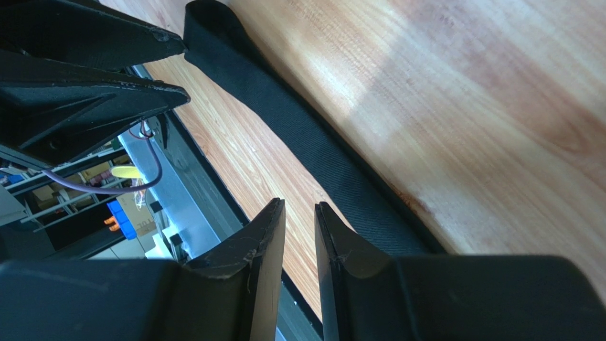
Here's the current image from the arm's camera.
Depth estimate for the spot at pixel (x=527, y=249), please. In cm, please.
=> About 10.5 cm
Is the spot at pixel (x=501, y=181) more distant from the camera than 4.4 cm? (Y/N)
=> Y
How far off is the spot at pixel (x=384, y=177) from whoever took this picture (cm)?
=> About 14.4 cm
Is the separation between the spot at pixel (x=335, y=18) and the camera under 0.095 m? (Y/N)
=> N
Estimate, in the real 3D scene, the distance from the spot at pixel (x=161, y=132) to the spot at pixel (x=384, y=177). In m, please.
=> About 0.360 m
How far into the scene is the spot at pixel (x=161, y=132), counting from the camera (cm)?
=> About 41.5 cm
